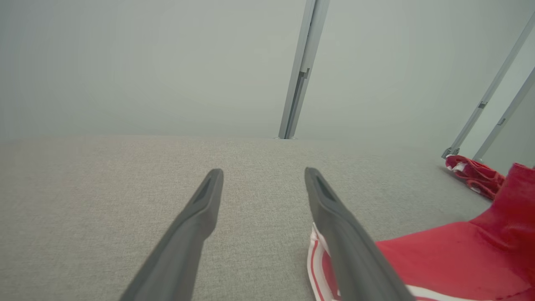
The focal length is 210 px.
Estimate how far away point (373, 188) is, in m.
0.34
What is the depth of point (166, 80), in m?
0.59
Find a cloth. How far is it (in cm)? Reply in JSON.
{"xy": [485, 180], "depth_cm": 39.3}
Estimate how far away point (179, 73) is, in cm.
59.2
